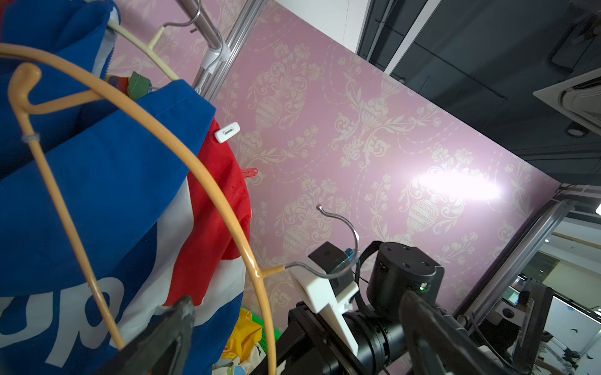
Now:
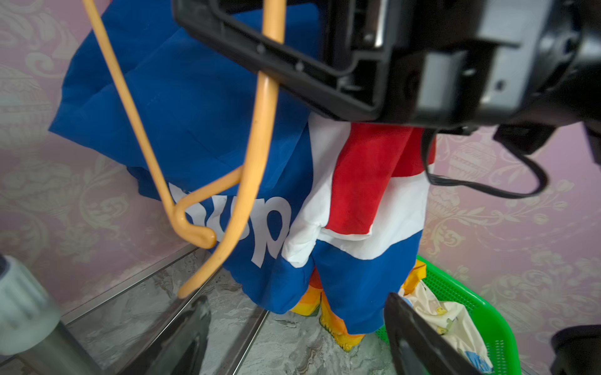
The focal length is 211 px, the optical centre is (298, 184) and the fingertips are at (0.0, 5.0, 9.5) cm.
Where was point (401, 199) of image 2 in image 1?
[226, 274]
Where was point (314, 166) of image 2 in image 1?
[157, 253]
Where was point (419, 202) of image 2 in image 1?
[240, 272]
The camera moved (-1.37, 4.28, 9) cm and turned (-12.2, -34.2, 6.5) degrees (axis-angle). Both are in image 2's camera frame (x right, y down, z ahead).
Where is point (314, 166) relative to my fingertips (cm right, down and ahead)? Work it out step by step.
Match in image 1: (157, 253)
Lens distortion: small, but non-square pixels can throw off triangulation
Depth by eye ≈ 22.1 cm
Right of the camera ≈ 1.7 cm
Down from the camera ≈ -1.7 cm
Offset = (right, down, depth) - fingertips = (1.7, -1.7, 22.1) - (0.0, 5.0, 9.5) = (1.7, -6.7, 12.6) cm
Is that point where the fingertips would close? no
